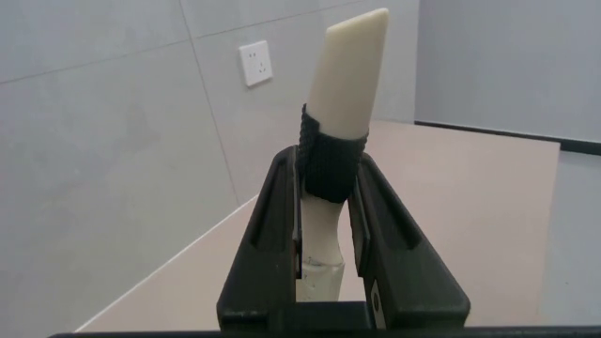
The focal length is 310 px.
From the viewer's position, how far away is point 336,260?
4.67 inches
